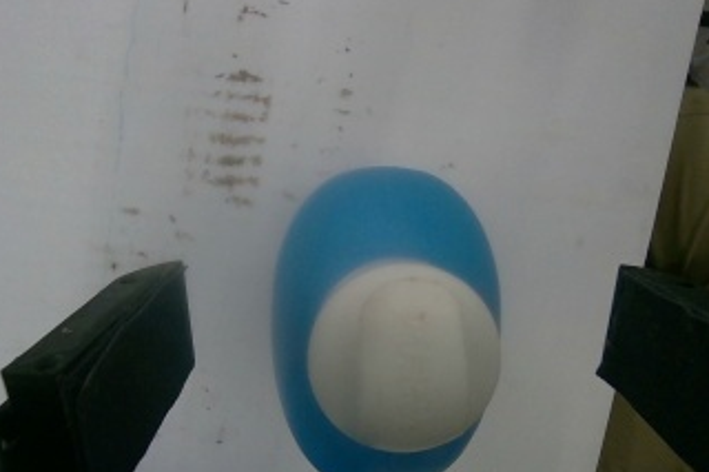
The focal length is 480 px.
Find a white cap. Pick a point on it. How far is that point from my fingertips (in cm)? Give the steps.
Where the fingertips would meet: pixel (389, 282), depth ≈ 11.4 cm
White cap: pixel (404, 344), depth ≈ 7.0 cm
Ahead = object depth − fingertip depth = 7.0 − 11.4 = -4.4 cm
Right of the fingertips ≈ -0.1 cm
Down from the fingertips ≈ 0.6 cm
Distance = √(ahead² + right² + down²) = √((-4.4)² + (-0.1)² + 0.6²) = 4.4 cm
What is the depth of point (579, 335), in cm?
27.5
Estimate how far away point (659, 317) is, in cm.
8.2
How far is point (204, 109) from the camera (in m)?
0.258
